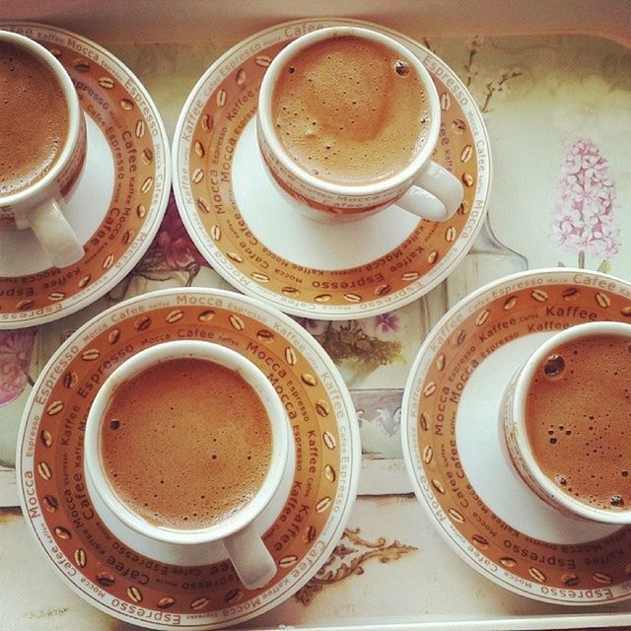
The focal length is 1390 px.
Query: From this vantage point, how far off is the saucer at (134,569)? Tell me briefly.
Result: Looks like 46.9 cm.
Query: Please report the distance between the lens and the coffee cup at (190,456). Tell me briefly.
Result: Roughly 45.5 cm.
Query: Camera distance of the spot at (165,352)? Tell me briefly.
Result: Around 45.3 cm.
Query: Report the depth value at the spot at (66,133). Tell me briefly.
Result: It's roughly 47.4 cm from the lens.
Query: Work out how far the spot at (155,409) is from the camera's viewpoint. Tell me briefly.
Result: Somewhere near 45.7 cm.
